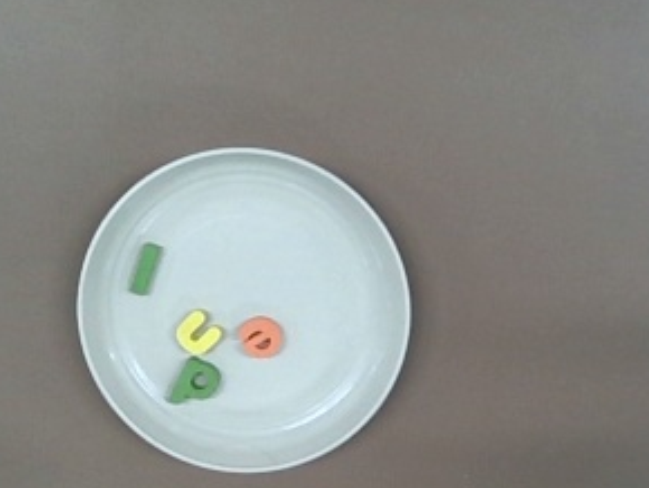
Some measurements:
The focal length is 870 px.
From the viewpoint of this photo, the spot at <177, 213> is 525 millimeters away.
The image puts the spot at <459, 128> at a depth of 528 millimeters.
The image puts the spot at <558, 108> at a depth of 528 millimeters.
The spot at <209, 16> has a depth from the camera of 516 millimeters.
